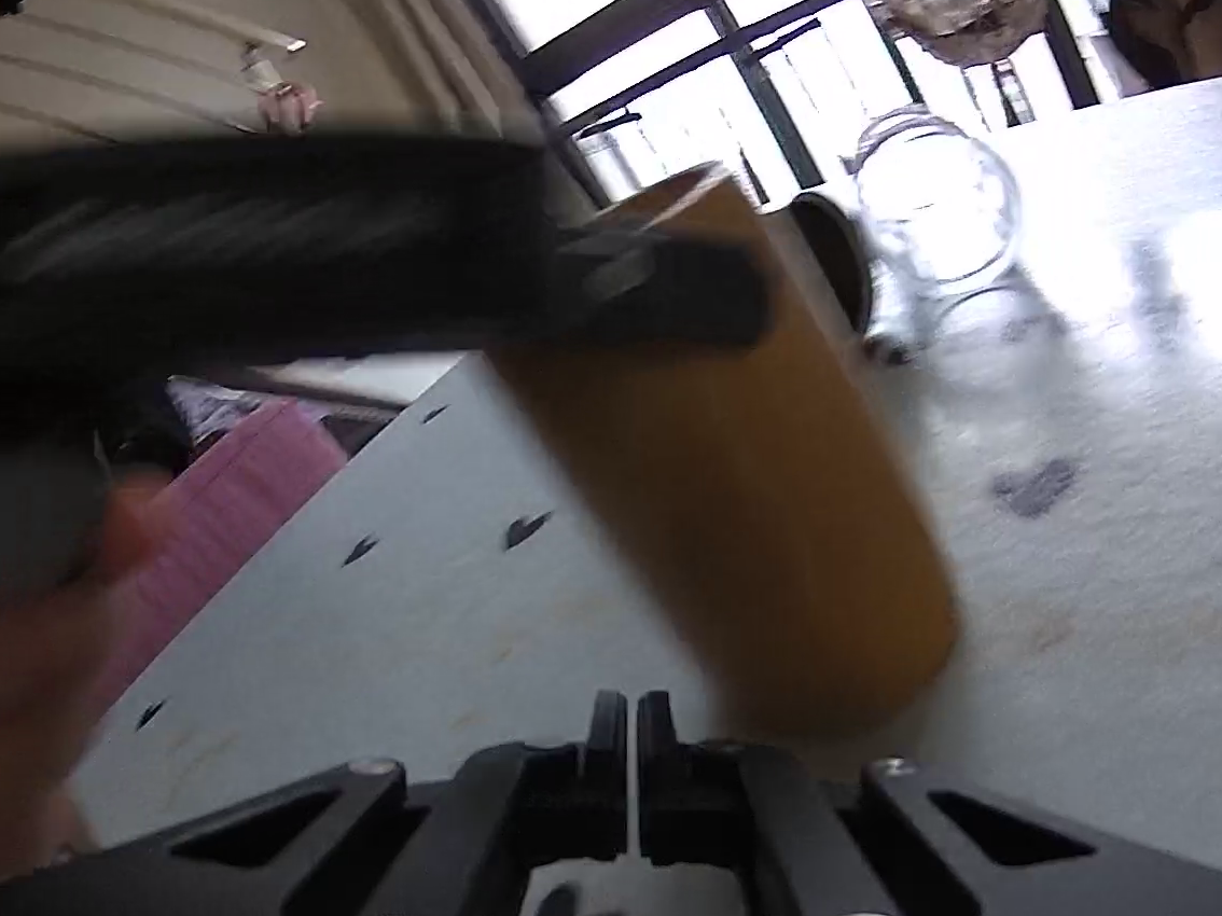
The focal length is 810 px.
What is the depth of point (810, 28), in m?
1.750
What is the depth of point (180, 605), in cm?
121.6
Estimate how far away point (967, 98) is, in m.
1.671
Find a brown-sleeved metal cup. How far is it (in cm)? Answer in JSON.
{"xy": [741, 479], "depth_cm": 14.7}
